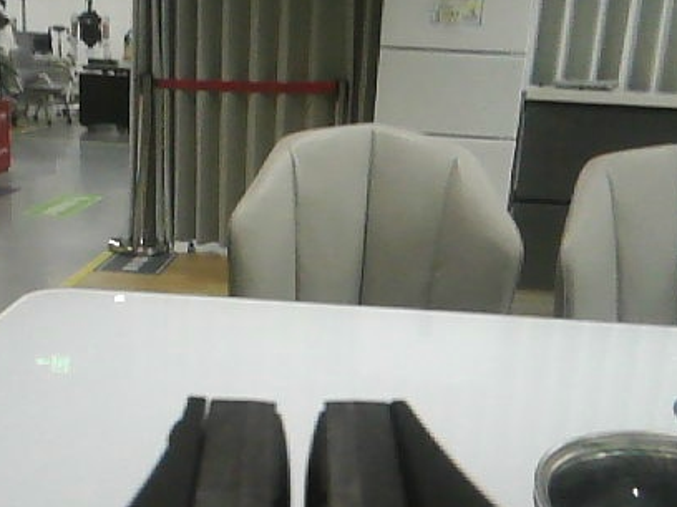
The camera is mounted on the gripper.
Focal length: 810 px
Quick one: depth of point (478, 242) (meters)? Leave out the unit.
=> 1.336
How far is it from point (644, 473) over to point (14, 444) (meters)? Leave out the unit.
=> 0.417
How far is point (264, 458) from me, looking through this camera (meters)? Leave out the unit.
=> 0.095
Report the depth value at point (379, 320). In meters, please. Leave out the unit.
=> 0.909
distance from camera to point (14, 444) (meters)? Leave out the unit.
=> 0.572
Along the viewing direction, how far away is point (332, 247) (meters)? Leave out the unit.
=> 1.403
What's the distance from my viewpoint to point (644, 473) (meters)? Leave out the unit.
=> 0.399
